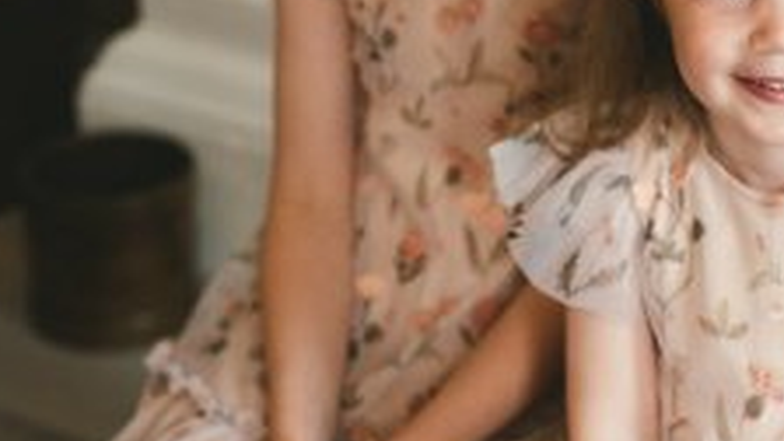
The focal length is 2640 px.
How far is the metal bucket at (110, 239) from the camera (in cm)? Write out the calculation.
Edge pixels: (115, 129), (115, 351)
True size ≈ 20.9 cm
Apparent size = 351 - 129 = 222 px
Depth = focal length × true size / apparent size = 2640 × 20.9 / 222 = 248.5 cm
